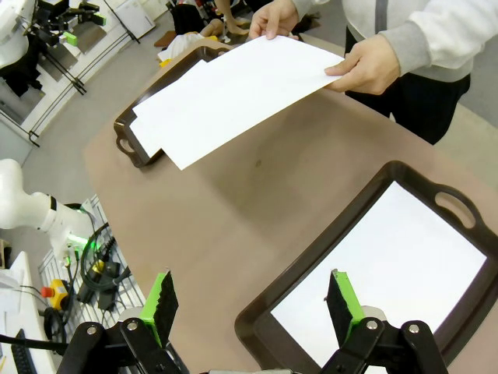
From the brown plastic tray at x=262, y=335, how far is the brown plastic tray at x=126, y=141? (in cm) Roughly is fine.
The vector from the brown plastic tray at x=262, y=335 to the brown plastic tray at x=126, y=141 has a length of 65 centimetres.
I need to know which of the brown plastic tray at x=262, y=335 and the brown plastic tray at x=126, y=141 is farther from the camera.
Comparing the brown plastic tray at x=126, y=141 and the brown plastic tray at x=262, y=335, the more distant object is the brown plastic tray at x=126, y=141.
